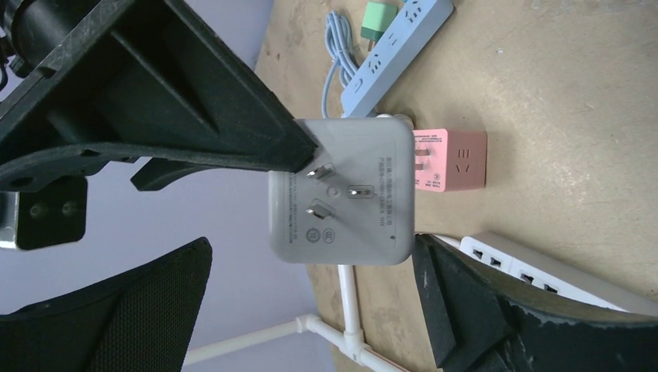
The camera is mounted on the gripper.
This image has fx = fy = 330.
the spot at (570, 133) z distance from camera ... 267 millimetres.
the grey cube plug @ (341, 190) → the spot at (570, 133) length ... 241 millimetres.
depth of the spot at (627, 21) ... 230 millimetres.
